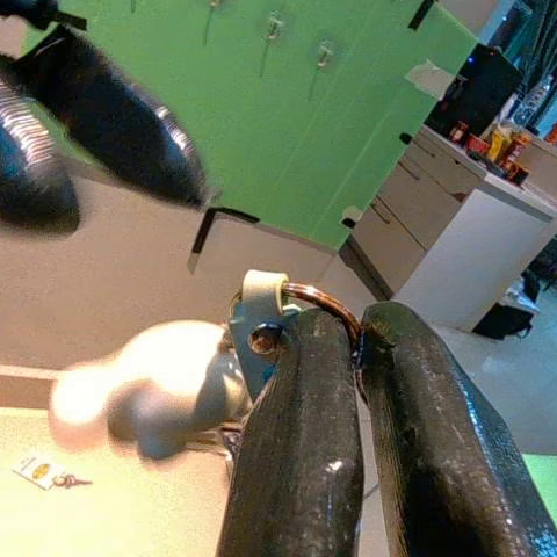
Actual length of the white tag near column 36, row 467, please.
0.070 metres
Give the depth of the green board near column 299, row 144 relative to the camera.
0.813 metres
